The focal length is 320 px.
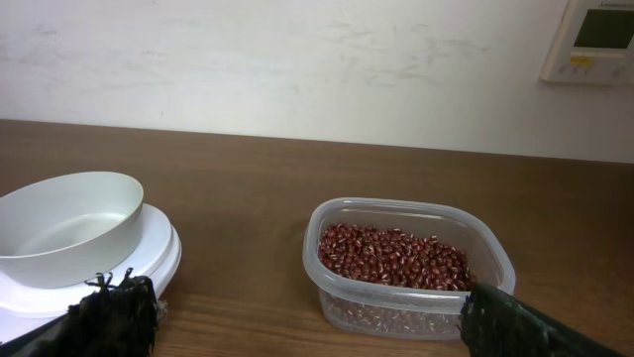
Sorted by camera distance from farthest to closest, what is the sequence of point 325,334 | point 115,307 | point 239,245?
point 239,245 → point 325,334 → point 115,307

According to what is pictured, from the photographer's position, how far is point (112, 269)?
26.6 cm

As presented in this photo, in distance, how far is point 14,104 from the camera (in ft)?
2.106

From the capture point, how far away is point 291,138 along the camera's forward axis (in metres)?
0.628

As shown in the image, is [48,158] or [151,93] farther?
[151,93]

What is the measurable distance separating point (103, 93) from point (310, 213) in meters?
0.494

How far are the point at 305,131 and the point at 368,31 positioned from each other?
0.677 feet

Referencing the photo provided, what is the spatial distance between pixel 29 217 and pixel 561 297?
1.664ft

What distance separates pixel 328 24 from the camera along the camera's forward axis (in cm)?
52.4

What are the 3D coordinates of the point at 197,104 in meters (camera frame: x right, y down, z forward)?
(-0.222, -0.140, 0.611)

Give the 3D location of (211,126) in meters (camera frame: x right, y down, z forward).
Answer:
(-0.202, -0.101, 0.631)

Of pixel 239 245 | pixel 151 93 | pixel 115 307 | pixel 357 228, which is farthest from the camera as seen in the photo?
pixel 151 93

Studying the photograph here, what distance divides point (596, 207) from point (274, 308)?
482 mm

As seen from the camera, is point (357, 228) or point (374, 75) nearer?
point (357, 228)

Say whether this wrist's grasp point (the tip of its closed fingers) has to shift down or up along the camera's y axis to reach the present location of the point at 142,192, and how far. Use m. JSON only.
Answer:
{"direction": "up", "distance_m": 0.022}

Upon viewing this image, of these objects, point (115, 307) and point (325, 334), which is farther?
point (325, 334)

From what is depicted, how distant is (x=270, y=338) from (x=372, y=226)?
0.445 ft

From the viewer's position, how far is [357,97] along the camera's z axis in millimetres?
579

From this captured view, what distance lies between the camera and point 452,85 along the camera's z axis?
1.819 feet

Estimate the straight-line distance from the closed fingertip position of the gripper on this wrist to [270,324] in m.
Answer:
0.206

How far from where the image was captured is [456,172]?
1.764 ft

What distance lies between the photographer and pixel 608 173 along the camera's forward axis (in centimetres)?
55.9

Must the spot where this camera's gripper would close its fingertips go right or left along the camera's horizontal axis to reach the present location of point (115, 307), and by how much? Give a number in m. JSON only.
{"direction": "left", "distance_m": 0.047}

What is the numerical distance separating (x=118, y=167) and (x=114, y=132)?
163 millimetres

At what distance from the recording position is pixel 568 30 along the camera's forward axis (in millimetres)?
486

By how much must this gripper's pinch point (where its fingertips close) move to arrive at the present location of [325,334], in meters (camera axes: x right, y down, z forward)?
(0.010, 0.097, 0.175)

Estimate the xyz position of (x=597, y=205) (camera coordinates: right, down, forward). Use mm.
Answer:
(412, 40, 463)
